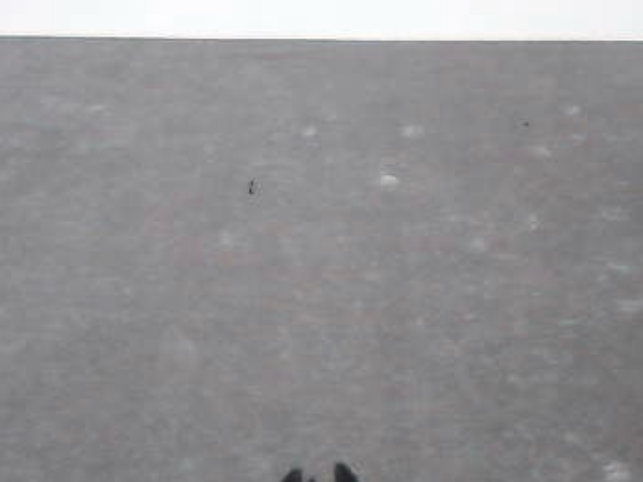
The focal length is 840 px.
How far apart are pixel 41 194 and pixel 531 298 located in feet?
0.872

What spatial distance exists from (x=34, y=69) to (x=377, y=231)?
353mm

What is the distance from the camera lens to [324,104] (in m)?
0.586

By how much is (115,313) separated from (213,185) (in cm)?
12.9

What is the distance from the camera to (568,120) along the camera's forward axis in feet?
1.829

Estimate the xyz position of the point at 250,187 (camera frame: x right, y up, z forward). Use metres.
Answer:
(-0.040, 0.030, 0.471)

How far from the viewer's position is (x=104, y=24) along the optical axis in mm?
704

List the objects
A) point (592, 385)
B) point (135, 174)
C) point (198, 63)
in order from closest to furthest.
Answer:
point (592, 385) < point (135, 174) < point (198, 63)

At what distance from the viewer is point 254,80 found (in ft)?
2.054

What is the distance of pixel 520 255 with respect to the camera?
0.405 m

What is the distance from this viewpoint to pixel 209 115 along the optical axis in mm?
564

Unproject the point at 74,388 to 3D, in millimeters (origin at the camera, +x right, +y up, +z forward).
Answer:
(-94, -56, 316)

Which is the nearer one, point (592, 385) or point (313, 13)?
point (592, 385)

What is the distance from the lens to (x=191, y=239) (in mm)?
419

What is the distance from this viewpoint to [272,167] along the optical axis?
0.495 m

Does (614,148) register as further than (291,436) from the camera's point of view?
Yes

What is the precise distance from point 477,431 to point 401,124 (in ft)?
0.958

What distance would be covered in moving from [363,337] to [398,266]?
59 mm

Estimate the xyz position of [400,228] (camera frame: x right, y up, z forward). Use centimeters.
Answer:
(4.0, 0.7, 43.0)

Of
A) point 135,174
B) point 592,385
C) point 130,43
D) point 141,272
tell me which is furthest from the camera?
point 130,43

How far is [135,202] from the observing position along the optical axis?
0.454m

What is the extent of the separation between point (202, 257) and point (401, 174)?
0.459 ft

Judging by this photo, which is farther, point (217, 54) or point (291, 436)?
point (217, 54)
